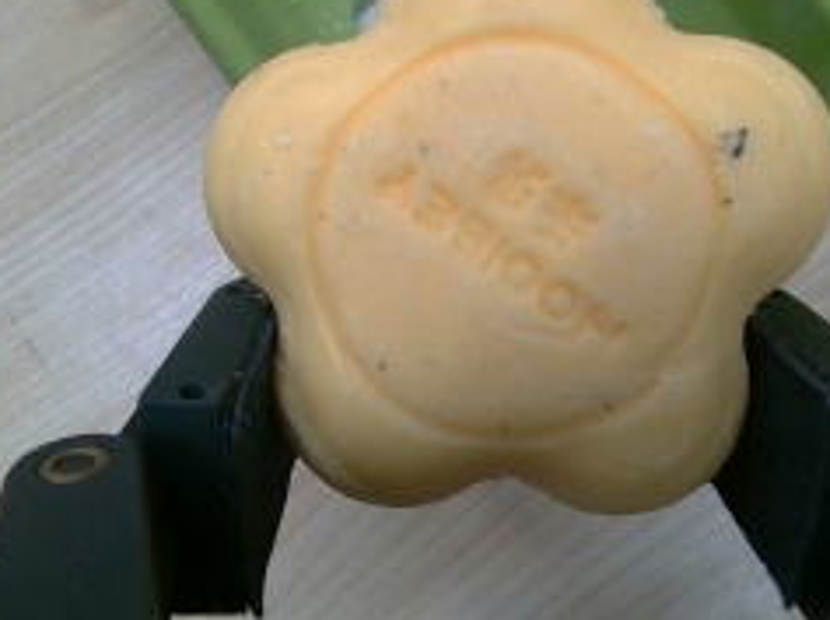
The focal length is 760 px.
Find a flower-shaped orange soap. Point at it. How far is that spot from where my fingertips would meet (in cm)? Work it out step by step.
Where the fingertips would meet: pixel (485, 329), depth: about 11.2 cm
Flower-shaped orange soap: pixel (523, 183), depth: about 6.9 cm
Forward = object depth - fingertip depth = 6.9 - 11.2 = -4.3 cm
Right of the fingertips: about 0.0 cm
Down from the fingertips: about -1.4 cm
Distance = sqrt(forward^2 + right^2 + down^2) = sqrt((-4.3)^2 + 0.0^2 + (-1.4)^2) = 4.5 cm
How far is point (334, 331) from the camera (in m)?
0.074
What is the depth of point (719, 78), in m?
0.070
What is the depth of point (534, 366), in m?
0.072
